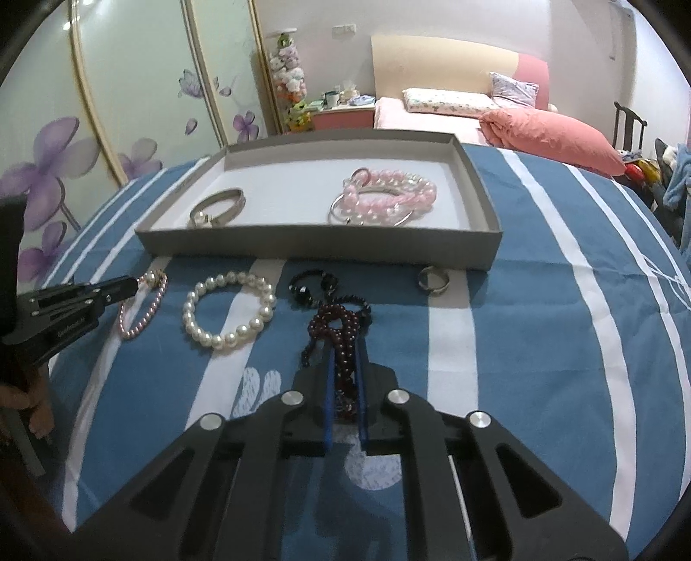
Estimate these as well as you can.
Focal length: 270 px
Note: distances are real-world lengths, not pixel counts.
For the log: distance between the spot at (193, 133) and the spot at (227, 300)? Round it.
145 centimeters

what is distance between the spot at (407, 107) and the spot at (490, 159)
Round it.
157 centimeters

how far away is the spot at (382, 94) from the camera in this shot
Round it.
168 centimeters

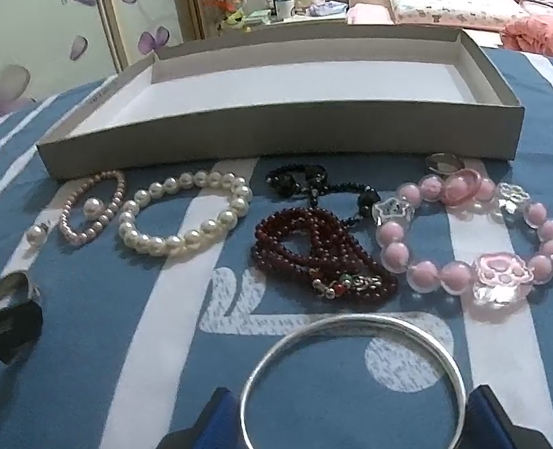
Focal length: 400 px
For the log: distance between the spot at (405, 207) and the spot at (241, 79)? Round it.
25 centimeters

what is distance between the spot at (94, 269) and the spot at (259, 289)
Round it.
9 centimeters

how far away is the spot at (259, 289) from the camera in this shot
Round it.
16 centimeters

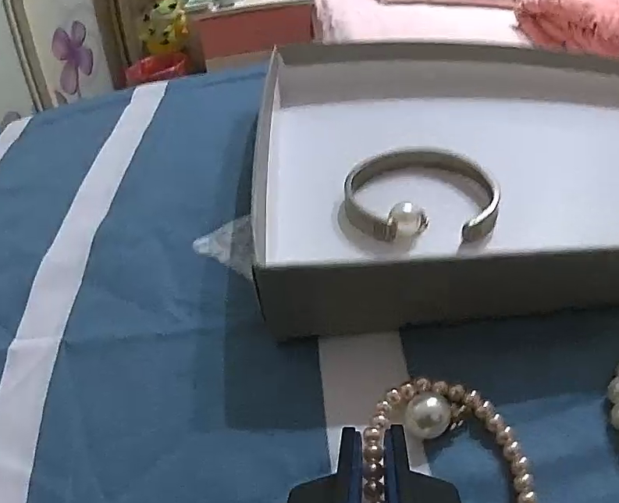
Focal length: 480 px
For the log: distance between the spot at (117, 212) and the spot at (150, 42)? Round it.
196 centimeters

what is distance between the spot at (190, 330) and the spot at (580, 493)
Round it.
14 centimeters

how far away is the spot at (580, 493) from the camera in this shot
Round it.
11 centimeters

